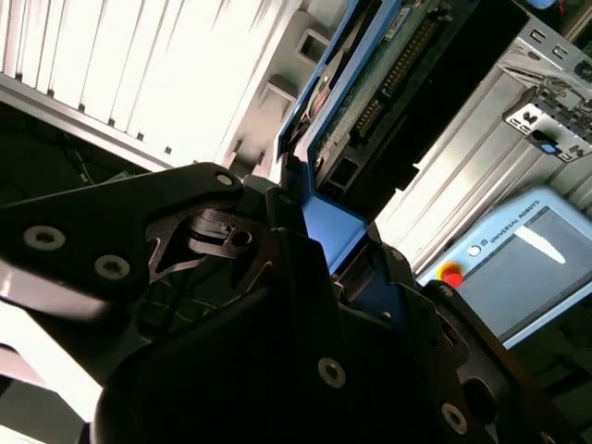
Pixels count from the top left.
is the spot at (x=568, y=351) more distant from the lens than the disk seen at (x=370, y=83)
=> Yes
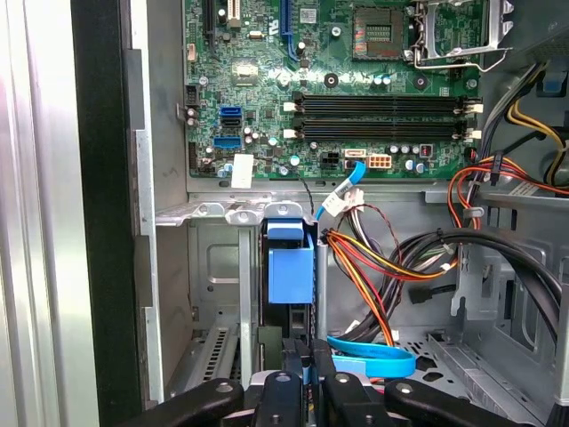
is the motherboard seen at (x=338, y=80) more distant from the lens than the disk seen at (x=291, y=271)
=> Yes
